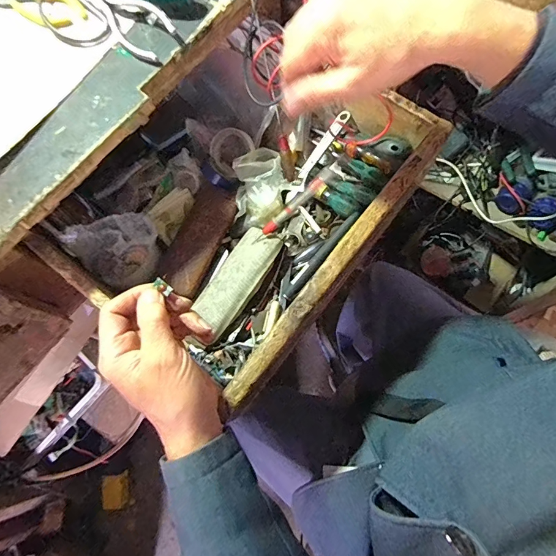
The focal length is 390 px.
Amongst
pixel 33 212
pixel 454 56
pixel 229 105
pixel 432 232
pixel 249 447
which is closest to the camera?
pixel 454 56

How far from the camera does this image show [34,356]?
0.48 m

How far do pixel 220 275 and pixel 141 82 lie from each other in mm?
216

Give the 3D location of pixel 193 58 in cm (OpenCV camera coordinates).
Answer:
(-9.4, -24.4, 43.1)

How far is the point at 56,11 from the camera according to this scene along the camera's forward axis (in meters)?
0.39

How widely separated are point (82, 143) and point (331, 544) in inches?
21.34

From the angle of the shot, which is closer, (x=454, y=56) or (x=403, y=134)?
(x=454, y=56)

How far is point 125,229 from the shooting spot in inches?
17.11

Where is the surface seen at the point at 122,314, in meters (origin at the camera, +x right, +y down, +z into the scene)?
(-0.128, 0.030, 0.318)

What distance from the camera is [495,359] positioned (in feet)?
1.51

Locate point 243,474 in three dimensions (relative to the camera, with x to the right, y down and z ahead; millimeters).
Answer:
(-29, 164, 324)

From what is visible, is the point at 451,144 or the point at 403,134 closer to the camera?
the point at 403,134

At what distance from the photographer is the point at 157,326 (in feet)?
0.98

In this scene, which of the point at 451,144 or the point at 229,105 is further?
the point at 451,144

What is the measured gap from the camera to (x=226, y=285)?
1.499ft

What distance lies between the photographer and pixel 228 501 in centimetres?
30.3

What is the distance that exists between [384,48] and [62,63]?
308 mm

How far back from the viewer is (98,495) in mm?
959

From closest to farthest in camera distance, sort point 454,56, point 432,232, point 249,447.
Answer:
point 454,56 → point 249,447 → point 432,232

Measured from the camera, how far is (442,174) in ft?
2.45

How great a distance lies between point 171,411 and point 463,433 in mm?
213

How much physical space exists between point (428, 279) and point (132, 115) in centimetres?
72.0

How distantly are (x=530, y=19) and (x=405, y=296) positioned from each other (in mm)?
418
